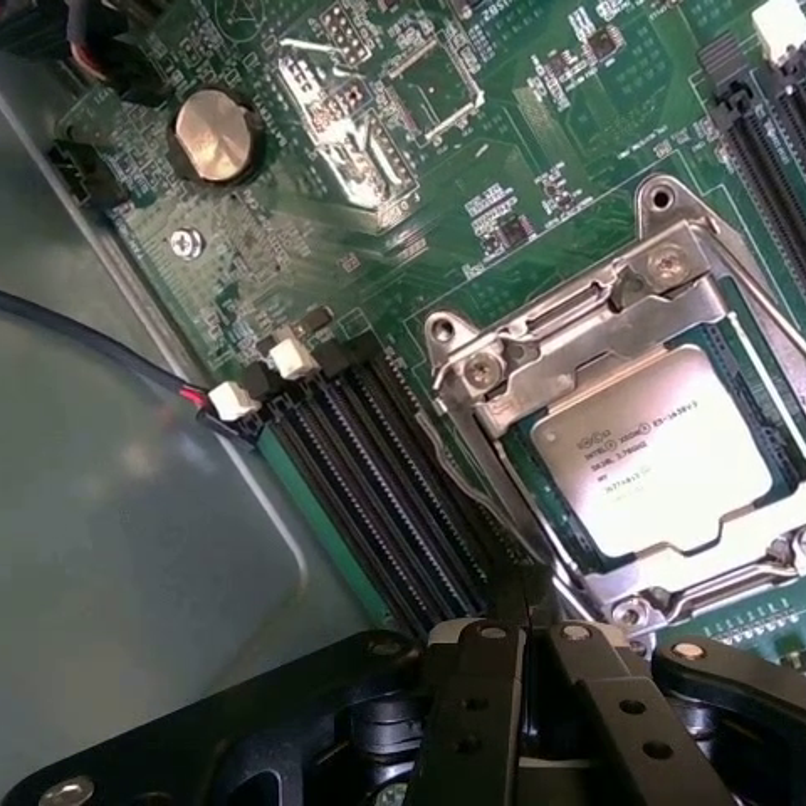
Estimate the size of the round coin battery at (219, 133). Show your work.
True size: about 2.2 cm
Edges: (197, 89), (243, 179)
Size in the image = sqrt((243 - 197)^2 + (179 - 89)^2) = 101 px
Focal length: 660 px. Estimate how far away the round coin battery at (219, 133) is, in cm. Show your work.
Depth = focal length * true size / size in the image = 660 * 2.2 / 101 = 14.4 cm
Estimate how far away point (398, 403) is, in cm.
16.5
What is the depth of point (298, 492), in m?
0.179
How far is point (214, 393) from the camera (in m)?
0.158
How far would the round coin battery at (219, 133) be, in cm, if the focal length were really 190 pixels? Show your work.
Depth = focal length * true size / size in the image = 190 * 2.2 / 101 = 4.1 cm
